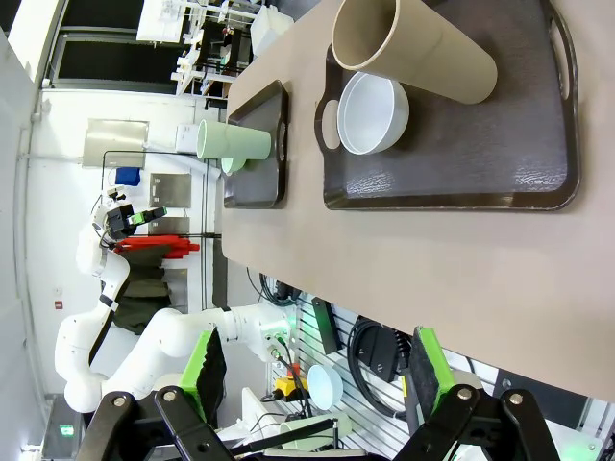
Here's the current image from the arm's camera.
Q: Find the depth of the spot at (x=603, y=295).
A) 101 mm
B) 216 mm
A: B) 216 mm
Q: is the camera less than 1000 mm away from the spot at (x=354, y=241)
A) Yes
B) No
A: A) Yes
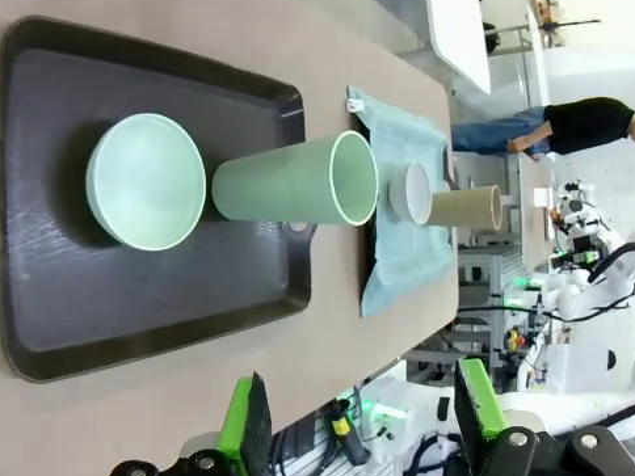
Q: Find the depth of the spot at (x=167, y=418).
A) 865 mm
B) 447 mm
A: B) 447 mm
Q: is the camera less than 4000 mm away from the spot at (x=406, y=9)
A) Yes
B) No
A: A) Yes
